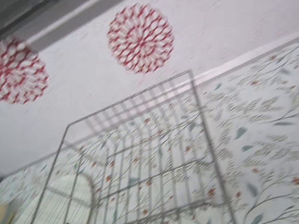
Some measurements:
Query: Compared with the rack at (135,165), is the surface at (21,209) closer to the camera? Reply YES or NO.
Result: NO.
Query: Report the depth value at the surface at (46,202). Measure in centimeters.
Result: Approx. 57.0 cm.
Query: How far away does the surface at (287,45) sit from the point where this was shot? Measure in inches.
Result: Approx. 19.8 in.
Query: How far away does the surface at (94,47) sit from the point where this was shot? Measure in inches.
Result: Approx. 22.3 in.
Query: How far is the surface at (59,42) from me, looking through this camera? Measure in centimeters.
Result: Approx. 56.0 cm.
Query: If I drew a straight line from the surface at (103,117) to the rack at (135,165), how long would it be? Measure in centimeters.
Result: Approx. 25.5 cm.
